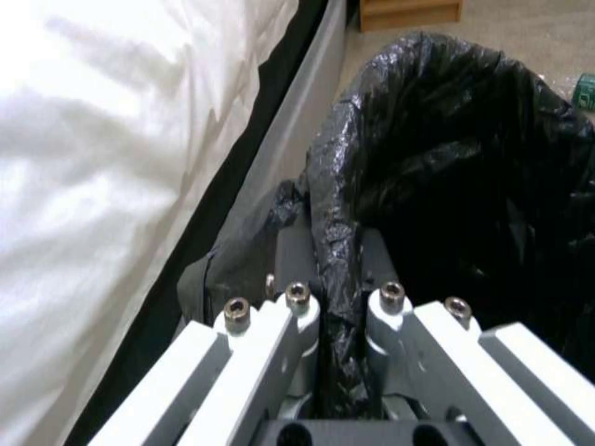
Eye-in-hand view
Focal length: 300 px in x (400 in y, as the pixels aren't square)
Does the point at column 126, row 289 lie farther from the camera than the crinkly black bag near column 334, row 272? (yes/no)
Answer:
yes
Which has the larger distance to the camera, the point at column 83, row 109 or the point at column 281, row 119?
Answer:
the point at column 281, row 119
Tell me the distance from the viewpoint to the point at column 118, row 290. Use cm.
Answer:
about 27.1cm
